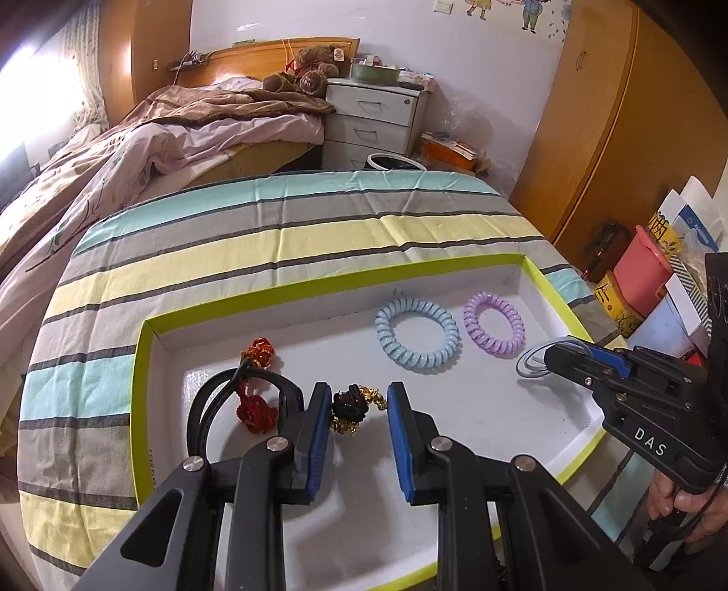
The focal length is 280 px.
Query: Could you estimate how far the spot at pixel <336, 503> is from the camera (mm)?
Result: 112mm
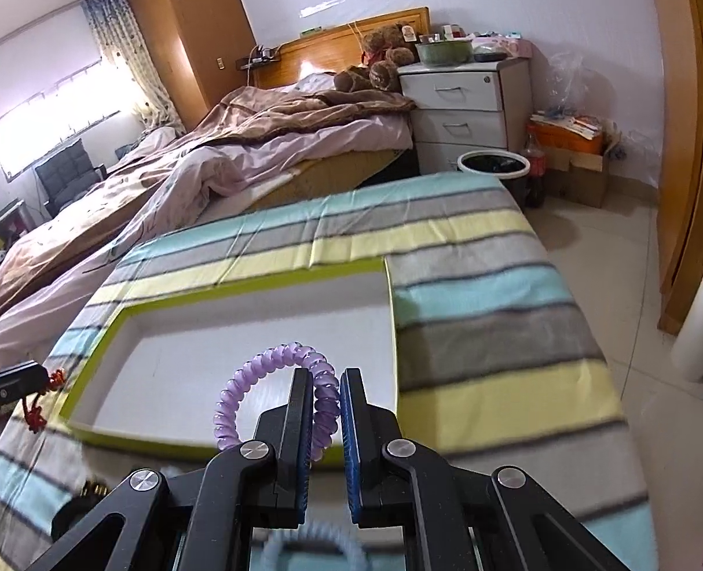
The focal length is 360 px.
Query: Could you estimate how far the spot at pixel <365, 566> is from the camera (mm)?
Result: 138mm
